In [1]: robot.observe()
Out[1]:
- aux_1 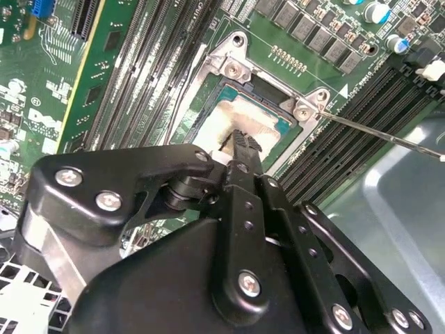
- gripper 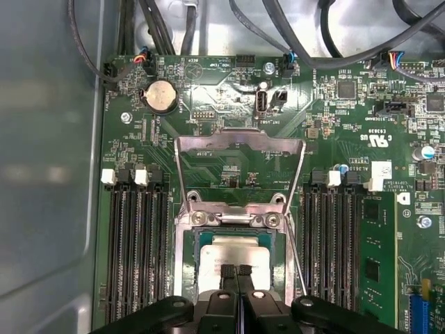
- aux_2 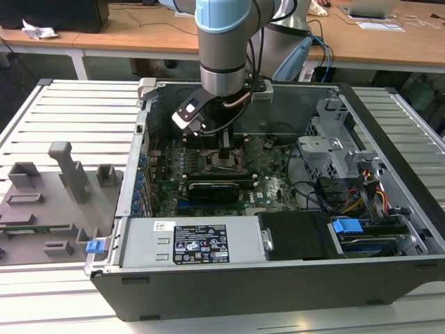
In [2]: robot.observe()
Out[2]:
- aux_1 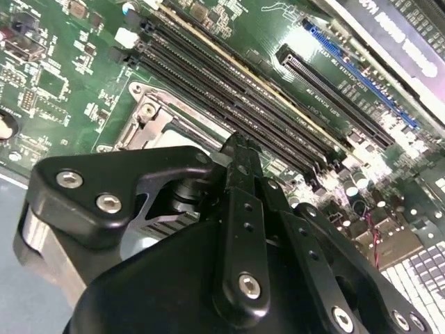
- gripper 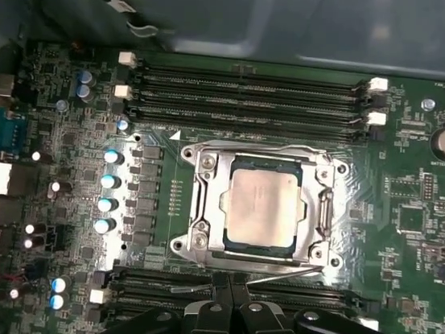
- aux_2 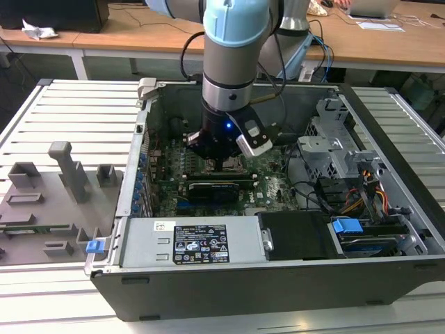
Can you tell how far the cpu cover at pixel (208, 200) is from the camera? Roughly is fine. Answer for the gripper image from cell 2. Approximately 0.19 m.
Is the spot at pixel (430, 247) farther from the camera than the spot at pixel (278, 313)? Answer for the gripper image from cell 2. Yes.
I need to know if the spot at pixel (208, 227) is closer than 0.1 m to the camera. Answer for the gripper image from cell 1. No.
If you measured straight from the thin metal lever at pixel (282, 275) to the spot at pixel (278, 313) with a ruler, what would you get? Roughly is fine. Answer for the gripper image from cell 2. Approximately 0.08 m.
